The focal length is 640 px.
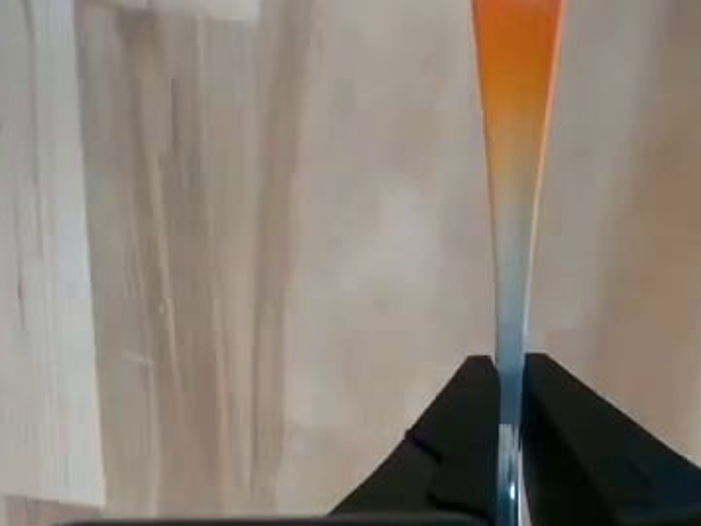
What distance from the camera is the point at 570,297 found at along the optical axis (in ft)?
0.515

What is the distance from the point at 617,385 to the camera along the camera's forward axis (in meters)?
0.162

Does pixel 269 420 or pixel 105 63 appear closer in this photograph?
pixel 105 63

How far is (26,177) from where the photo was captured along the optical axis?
0.570ft

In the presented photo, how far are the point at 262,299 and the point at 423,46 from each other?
7.6 centimetres

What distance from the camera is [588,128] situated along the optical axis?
144 millimetres

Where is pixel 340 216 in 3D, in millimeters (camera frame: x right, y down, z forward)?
(-2, -11, 162)

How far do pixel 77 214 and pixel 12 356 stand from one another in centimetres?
4.9

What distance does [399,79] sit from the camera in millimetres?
149

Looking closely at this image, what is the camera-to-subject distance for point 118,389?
0.622 feet

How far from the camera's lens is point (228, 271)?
172 mm

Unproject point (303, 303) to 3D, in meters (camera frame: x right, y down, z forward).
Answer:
(-0.012, 0.011, 0.171)

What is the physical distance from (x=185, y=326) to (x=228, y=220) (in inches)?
1.31

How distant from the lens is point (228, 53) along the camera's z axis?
0.155 meters
